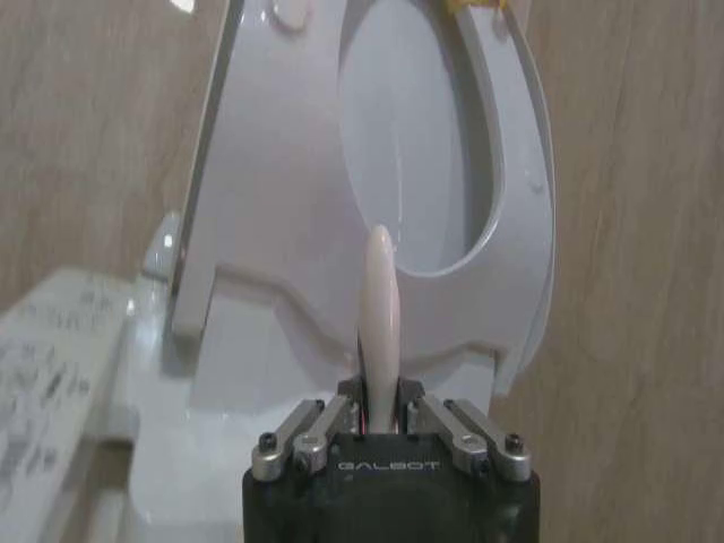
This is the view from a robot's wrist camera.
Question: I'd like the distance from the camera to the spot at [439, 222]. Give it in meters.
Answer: approximately 0.437 meters

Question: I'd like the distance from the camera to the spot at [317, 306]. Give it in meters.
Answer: approximately 0.335 meters

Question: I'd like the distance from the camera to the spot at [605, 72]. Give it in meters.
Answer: approximately 0.739 meters

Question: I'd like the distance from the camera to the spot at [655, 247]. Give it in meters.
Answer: approximately 0.605 meters

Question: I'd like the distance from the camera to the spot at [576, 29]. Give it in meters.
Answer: approximately 0.817 meters

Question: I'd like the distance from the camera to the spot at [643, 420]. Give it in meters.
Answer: approximately 0.576 meters

